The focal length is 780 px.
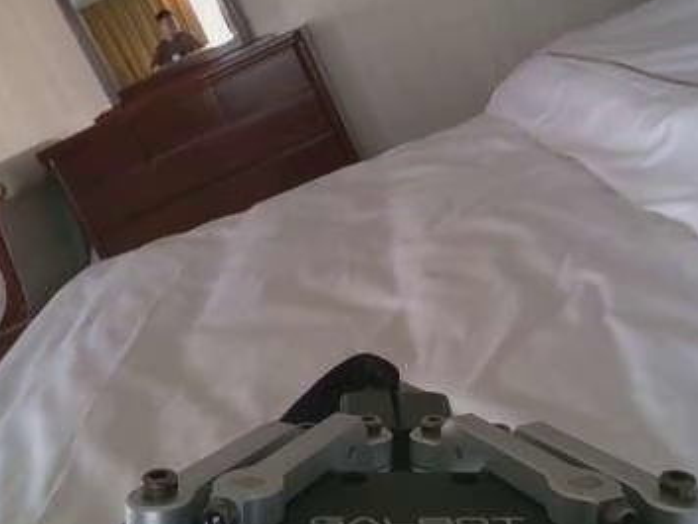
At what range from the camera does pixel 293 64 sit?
9.676 feet

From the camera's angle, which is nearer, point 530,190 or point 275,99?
point 530,190

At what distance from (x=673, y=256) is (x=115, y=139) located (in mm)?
2698

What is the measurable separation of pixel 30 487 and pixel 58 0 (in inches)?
115.69

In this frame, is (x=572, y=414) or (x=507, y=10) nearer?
(x=572, y=414)

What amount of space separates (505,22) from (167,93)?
58.21 inches

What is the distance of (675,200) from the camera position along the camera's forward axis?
729 millimetres

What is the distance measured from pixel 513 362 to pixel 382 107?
293.0 centimetres

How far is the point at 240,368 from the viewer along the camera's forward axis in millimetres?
845

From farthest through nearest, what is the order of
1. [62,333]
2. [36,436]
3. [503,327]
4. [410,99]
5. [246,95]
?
1. [410,99]
2. [246,95]
3. [62,333]
4. [36,436]
5. [503,327]

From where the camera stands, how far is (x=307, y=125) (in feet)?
9.90

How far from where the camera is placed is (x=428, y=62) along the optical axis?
338.2cm

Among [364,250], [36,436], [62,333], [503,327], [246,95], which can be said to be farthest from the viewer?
[246,95]

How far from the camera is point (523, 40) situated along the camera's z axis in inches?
131.69

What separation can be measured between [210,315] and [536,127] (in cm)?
60.6

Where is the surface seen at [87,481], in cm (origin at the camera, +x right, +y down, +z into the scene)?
(-24.9, 20.9, 74.9)

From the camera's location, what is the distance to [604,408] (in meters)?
0.53

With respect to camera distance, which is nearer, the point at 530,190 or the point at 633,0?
the point at 530,190

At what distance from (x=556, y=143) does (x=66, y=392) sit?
0.76 m

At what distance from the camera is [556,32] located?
3.32m

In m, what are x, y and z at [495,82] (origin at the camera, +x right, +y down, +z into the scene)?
(0.649, -0.797, 3.394)

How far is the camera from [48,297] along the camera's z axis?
10.270 ft

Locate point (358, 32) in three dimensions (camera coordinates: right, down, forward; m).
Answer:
(0.046, -1.003, 3.345)
